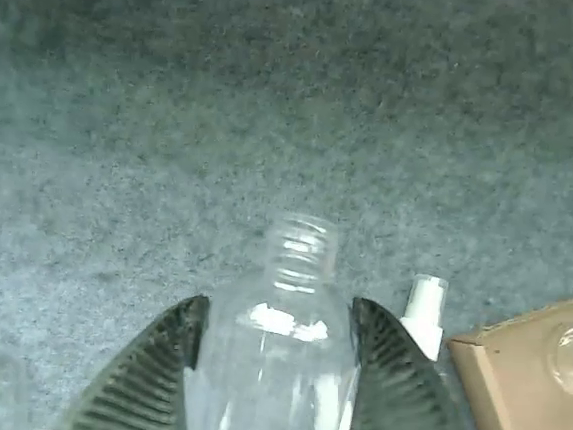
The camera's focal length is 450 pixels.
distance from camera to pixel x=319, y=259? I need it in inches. 9.8 in
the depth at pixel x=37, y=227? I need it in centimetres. 26.0 cm
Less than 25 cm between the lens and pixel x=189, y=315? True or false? true
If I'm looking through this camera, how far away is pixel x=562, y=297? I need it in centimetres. 24.5 cm
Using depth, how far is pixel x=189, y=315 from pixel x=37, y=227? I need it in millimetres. 191 mm
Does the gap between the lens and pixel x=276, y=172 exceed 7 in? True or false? true
